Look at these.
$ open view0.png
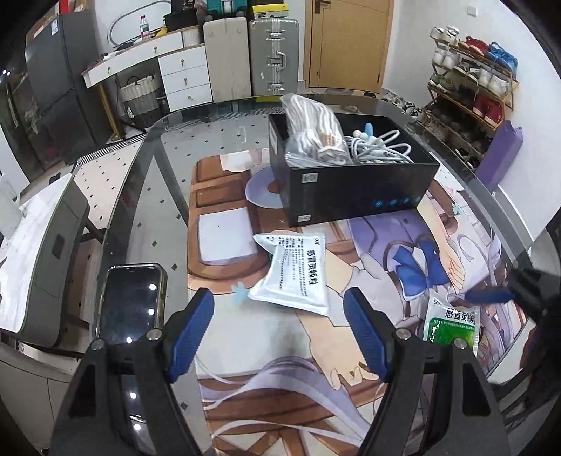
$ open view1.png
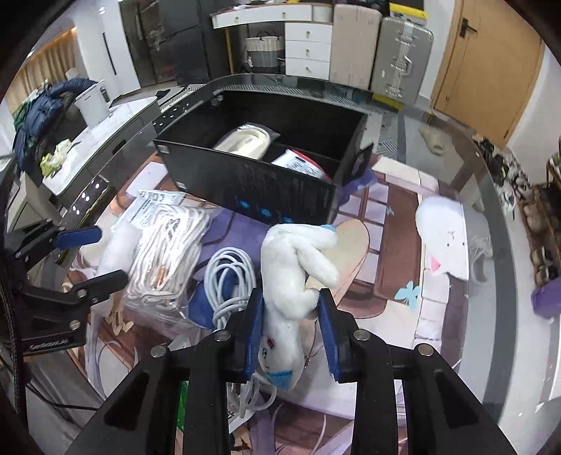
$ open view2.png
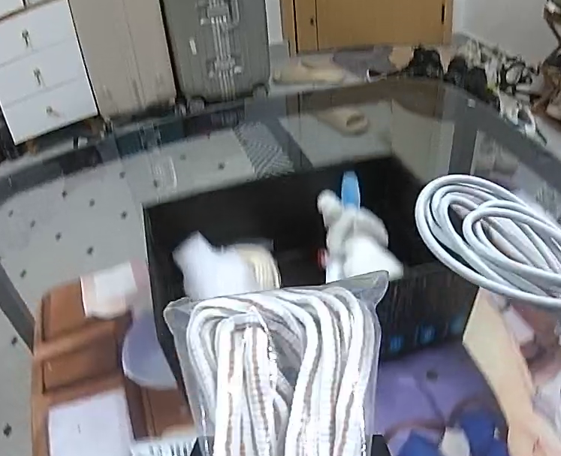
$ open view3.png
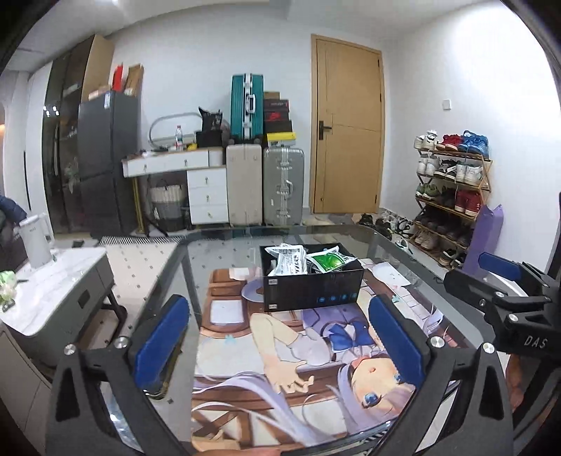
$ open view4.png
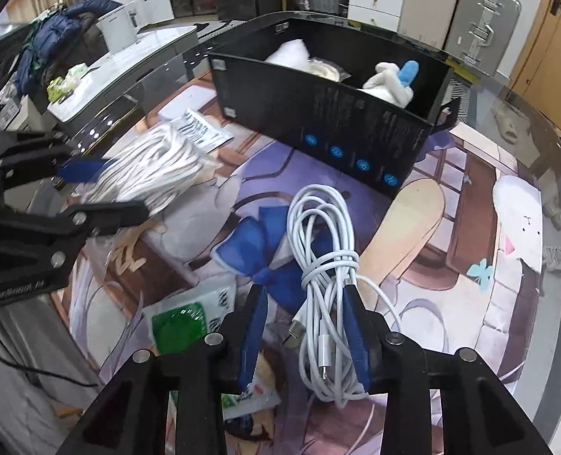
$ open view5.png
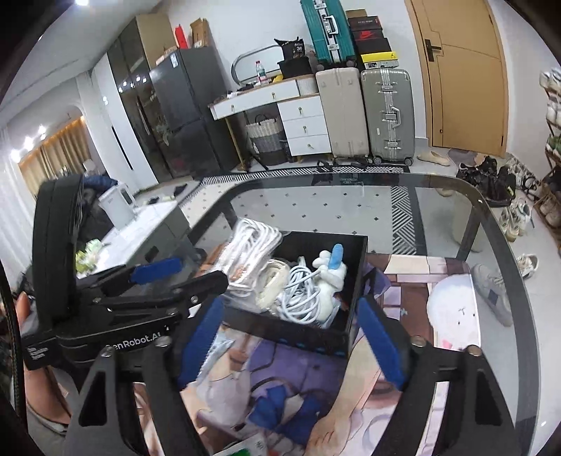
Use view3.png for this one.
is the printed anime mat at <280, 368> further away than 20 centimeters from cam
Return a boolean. True
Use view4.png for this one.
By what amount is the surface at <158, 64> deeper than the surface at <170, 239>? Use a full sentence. From the viewpoint, the surface at <158, 64> is farther than the surface at <170, 239> by approximately 47.8 centimeters.
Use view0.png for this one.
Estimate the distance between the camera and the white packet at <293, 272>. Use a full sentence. The distance between the lens and the white packet at <293, 272> is 17.6 centimeters.
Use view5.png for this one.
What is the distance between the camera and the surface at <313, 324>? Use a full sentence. Judging by eye, the surface at <313, 324> is 21.0 centimeters from the camera.
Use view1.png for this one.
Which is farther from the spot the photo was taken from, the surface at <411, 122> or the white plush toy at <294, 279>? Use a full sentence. Of the surface at <411, 122> and the white plush toy at <294, 279>, the one sitting further away is the surface at <411, 122>.
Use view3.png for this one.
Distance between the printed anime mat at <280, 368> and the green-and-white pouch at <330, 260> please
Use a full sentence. Measured point to point, the printed anime mat at <280, 368> and the green-and-white pouch at <330, 260> are 19.5 centimeters apart.
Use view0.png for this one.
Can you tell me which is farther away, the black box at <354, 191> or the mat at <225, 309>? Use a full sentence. As for the black box at <354, 191> and the mat at <225, 309>, the farther away is the black box.
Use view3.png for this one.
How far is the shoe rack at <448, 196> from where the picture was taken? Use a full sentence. Looking through the camera, the shoe rack at <448, 196> is about 125.6 centimeters away.
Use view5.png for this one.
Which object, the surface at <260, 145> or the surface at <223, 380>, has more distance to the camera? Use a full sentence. Of the surface at <260, 145> and the surface at <223, 380>, the more remote from the camera is the surface at <260, 145>.
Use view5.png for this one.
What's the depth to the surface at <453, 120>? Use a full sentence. Looking through the camera, the surface at <453, 120> is about 127.1 centimeters away.
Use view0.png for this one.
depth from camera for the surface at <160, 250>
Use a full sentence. Measured from the camera, the surface at <160, 250> is 21.7 centimeters away.
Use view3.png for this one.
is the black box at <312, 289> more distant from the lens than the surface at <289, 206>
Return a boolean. False
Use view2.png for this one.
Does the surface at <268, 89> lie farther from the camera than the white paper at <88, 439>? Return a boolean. True
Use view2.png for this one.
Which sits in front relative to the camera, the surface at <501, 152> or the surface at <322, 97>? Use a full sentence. Between the surface at <501, 152> and the surface at <322, 97>, the one more in the foreground is the surface at <501, 152>.
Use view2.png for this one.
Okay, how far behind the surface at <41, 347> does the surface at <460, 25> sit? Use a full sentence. With the surface at <41, 347> set to zero depth, the surface at <460, 25> sits at 193.9 centimeters.
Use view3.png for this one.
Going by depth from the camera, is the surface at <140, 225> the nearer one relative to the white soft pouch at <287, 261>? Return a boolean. False
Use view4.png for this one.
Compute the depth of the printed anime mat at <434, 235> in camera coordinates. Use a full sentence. The range from the camera to the printed anime mat at <434, 235> is 15.3 centimeters.
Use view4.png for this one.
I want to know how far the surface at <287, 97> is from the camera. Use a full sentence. Relative to the camera, the surface at <287, 97> sits at a depth of 15.3 centimeters.
